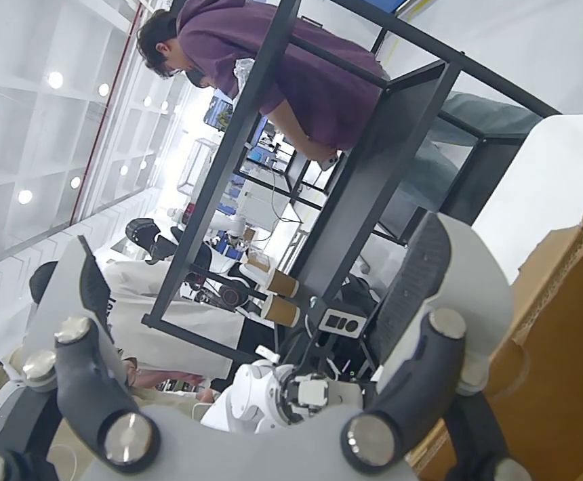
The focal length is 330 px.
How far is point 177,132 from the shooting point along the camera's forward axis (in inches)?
207.59

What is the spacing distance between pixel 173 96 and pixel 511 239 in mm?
5603

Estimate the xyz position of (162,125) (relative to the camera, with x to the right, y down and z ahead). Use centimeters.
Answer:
(-223.1, -186.0, 521.8)

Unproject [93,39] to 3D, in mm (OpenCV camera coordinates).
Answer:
(-2618, -2594, 3775)

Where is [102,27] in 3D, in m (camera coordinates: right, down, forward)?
(-2.503, -2.758, 3.767)

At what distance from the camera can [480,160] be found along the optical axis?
0.97 m

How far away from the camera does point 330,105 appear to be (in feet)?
2.85

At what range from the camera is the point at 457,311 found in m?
0.08

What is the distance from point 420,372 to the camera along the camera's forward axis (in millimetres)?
72

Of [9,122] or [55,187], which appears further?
[55,187]

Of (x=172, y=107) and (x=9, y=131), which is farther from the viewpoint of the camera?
(x=172, y=107)

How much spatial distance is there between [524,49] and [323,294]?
1605 mm

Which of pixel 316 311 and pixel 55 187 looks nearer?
pixel 316 311

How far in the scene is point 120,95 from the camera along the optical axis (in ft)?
14.66

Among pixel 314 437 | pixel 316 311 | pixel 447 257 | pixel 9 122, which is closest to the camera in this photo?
pixel 314 437

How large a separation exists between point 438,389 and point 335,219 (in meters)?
0.80

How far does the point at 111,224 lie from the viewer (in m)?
5.19

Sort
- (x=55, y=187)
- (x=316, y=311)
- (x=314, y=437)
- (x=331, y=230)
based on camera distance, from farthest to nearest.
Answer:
(x=55, y=187) > (x=331, y=230) > (x=316, y=311) > (x=314, y=437)

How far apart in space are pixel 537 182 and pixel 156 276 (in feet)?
3.71

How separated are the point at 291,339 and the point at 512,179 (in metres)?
0.56

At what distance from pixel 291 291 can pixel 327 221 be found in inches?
8.53

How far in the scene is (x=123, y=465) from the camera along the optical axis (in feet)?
0.17

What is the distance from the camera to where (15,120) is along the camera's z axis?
3.38 meters
